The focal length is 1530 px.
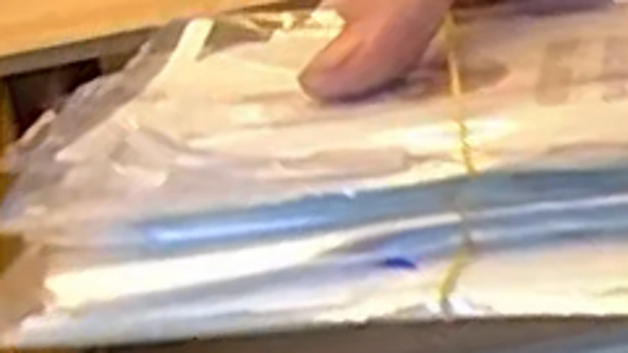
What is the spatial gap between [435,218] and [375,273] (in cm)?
1.5

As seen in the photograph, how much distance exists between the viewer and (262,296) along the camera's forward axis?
0.279m

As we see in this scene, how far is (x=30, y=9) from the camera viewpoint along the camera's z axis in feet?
2.806

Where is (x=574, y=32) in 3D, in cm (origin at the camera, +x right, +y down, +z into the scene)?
(5.8, -3.2, 34.3)

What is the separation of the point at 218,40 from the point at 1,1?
0.498m

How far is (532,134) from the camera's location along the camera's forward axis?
28.3 centimetres

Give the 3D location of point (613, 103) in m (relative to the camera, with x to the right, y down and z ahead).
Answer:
(0.058, -0.014, 0.297)

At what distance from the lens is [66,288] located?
28.8 centimetres

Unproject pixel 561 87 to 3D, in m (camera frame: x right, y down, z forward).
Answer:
(0.050, -0.018, 0.309)

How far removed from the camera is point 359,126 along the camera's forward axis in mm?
306

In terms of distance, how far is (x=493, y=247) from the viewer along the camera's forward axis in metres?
0.280

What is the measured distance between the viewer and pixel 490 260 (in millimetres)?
273

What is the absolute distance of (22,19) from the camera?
0.853m

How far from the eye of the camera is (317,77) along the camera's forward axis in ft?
1.055
